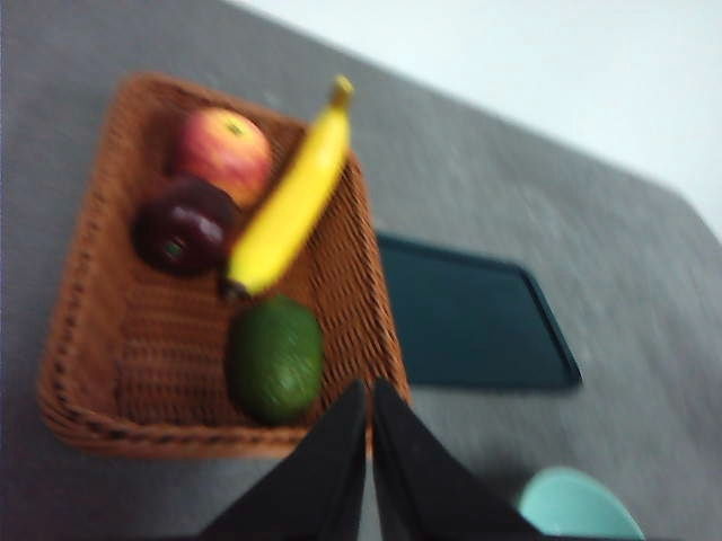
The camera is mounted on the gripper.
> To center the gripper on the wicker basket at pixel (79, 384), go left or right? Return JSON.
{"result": "left"}
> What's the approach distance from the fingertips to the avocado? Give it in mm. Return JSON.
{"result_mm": 154}
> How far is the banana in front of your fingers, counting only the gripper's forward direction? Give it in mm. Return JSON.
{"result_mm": 277}
